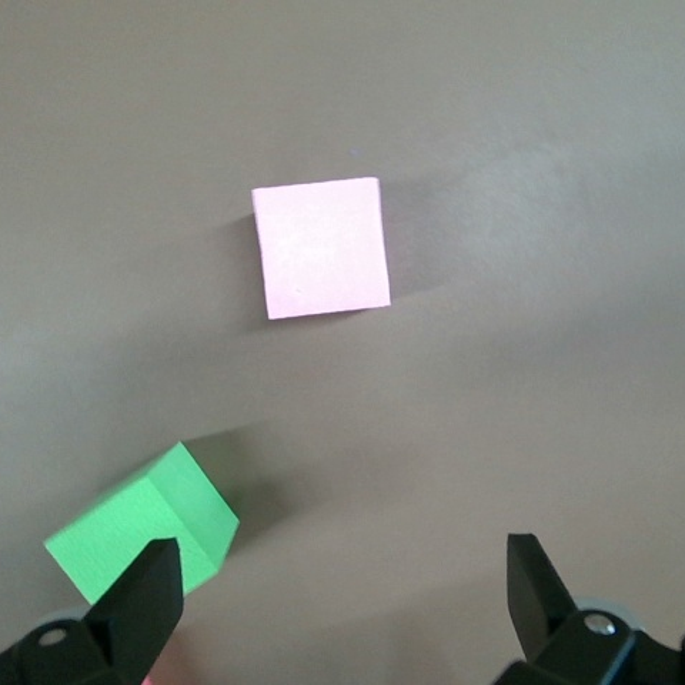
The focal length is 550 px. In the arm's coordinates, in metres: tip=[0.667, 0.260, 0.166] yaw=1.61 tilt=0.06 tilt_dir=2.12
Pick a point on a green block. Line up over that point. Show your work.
Green block: pixel (143, 524)
Spot straight below the gripper: (344, 421)
Error right in the picture ≈ -0.098 m
Error up in the picture ≈ -0.036 m
Picture right, in the arm's axes = (cos(yaw), sin(yaw)) = (cos(1.61), sin(1.61)) = (-0.039, 0.999)
Picture up, in the arm's axes = (-sin(yaw), cos(yaw)) = (-0.999, -0.039)
Move = error right * picture right + error up * picture up = -0.098 * (-0.039, 0.999) + (-0.036) * (-0.999, -0.039) = (0.040, -0.096) m
Goal = tip + move = (0.667, 0.260) + (0.040, -0.096) = (0.707, 0.164) m
Distance to move = sqrt(0.040^2 + (-0.096)^2) = 0.104 m
Lined up already (within 0.02 m)? 0.104 >= 0.02, so no
